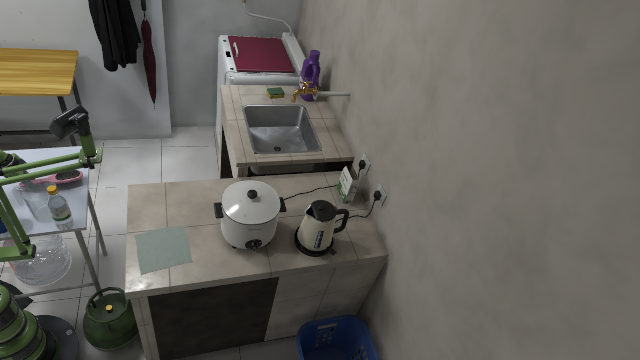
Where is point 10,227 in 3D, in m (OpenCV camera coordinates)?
(-0.932, 0.143, 1.225)

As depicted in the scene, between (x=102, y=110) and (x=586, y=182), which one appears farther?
(x=102, y=110)

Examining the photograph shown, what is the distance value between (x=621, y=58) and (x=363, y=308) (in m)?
1.70

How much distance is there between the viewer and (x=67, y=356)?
1.94 meters

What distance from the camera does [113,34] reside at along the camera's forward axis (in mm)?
2189

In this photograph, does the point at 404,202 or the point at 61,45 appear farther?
the point at 61,45

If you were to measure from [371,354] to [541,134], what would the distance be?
4.679 feet

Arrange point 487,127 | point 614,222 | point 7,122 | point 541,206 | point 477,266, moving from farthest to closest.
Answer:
point 7,122, point 477,266, point 487,127, point 541,206, point 614,222

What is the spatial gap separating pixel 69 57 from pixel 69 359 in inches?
65.74

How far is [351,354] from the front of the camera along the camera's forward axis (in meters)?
2.21

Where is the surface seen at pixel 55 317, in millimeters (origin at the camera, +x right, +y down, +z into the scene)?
(-1332, 693, 2050)

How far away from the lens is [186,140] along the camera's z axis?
3192 mm

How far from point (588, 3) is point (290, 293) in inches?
60.56

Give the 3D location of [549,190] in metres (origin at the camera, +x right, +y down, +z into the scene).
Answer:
(0.596, 0.027, 1.057)

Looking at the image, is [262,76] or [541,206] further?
[262,76]

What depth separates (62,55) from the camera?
2.40 m

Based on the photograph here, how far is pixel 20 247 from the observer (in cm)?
129.6

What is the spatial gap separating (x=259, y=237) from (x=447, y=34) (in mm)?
1056

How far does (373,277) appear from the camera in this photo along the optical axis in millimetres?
2020

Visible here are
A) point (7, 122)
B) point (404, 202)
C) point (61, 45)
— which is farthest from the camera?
point (7, 122)

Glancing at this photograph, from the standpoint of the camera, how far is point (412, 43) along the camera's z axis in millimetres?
1600

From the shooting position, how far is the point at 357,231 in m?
1.95

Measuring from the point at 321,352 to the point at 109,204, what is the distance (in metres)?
1.63
